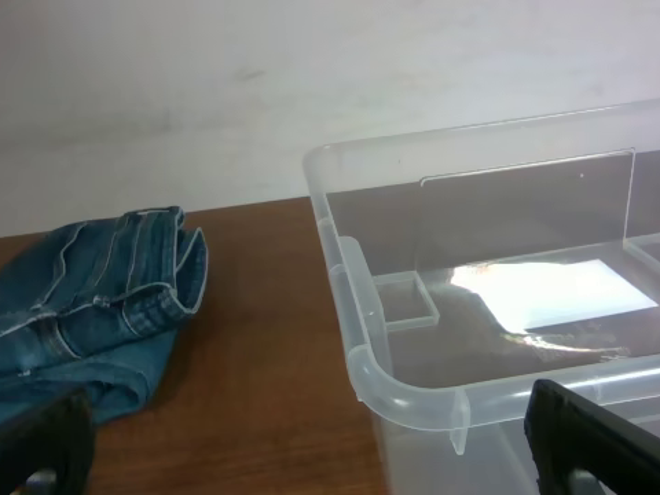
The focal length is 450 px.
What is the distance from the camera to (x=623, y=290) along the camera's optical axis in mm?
377

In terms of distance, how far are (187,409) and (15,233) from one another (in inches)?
18.45

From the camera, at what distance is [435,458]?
26.5 cm

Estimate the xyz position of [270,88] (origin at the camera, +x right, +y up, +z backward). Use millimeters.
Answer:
(-75, 196, -550)

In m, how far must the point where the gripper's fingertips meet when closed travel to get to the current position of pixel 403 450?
0.203

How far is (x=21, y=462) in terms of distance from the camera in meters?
0.070

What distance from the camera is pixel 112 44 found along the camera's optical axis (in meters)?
0.507

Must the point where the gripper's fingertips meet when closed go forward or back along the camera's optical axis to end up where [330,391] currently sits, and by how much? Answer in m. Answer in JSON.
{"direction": "forward", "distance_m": 0.223}

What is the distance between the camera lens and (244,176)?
0.601m

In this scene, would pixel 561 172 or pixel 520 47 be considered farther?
pixel 520 47

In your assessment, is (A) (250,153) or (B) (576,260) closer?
(B) (576,260)

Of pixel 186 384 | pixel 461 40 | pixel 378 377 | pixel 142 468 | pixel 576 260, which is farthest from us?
pixel 461 40

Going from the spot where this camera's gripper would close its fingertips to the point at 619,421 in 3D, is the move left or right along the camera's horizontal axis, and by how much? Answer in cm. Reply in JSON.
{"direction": "right", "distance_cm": 5.2}

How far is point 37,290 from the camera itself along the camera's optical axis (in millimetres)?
370

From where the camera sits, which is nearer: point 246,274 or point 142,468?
point 142,468

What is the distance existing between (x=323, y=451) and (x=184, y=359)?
14.6cm

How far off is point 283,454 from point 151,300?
0.478 ft

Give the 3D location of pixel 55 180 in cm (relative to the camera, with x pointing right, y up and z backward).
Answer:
(-36.5, 8.8, -57.6)

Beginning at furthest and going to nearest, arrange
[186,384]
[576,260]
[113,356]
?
[576,260]
[186,384]
[113,356]

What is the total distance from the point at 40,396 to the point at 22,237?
397 mm

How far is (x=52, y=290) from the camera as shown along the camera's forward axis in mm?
360

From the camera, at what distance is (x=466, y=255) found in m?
0.426

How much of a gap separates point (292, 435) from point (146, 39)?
465 mm

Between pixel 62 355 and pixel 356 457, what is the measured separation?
0.210 metres

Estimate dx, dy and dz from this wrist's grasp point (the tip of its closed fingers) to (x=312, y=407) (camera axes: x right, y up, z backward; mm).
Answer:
(-8, -76, -212)

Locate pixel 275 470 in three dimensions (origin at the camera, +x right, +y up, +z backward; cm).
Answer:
(-3.3, -13.5, -26.6)

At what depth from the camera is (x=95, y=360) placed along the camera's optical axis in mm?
302
